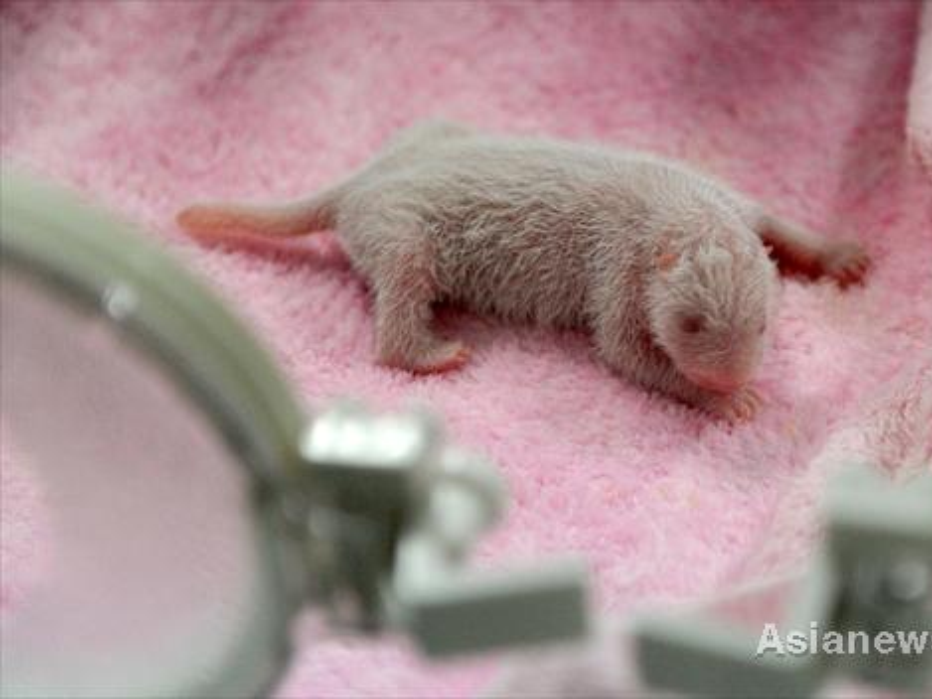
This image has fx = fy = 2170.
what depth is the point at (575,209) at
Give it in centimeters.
Close to 55.6 cm.
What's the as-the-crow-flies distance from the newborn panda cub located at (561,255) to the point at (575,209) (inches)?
Straight line: 0.5 in.
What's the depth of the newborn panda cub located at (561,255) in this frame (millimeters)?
Depth: 558 mm.
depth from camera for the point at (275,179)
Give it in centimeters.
Somewhere near 61.0 cm.
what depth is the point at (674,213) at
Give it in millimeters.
It's 541 mm away.
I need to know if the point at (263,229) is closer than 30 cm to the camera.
Nope.
